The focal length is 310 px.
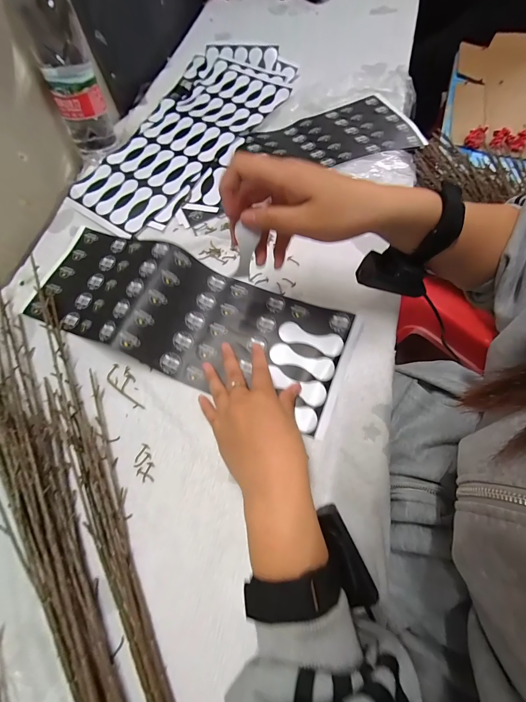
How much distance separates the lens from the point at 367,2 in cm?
66.3

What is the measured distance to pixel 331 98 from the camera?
0.520m

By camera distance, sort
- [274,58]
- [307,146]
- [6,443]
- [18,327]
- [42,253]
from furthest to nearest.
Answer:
1. [274,58]
2. [307,146]
3. [42,253]
4. [18,327]
5. [6,443]

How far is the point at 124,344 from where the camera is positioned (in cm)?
32.7

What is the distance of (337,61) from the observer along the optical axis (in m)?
0.751

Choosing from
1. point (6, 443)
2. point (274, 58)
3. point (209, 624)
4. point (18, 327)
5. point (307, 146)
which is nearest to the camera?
point (209, 624)

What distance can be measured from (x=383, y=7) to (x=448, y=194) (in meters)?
0.707

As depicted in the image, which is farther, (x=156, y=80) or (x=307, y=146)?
(x=156, y=80)

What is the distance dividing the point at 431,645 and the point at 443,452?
182 millimetres

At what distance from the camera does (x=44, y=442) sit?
315mm

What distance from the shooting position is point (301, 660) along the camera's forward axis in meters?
0.183

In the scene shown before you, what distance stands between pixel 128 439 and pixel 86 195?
36.2cm

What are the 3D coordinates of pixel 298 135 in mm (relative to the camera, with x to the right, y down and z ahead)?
(58, -349, 497)

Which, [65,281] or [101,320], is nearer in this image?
[101,320]

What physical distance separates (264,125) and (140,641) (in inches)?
26.42

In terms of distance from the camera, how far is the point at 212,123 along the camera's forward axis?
502 millimetres

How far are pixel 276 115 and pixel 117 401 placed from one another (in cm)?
51.5

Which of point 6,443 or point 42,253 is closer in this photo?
point 6,443

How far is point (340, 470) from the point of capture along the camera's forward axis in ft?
0.991

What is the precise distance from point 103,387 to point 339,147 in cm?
47.3

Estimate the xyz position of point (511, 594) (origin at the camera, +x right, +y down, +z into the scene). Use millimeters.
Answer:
(142, 138, 175)

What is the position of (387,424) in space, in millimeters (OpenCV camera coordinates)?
(129, 76, 318)

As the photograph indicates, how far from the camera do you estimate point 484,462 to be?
0.207 m
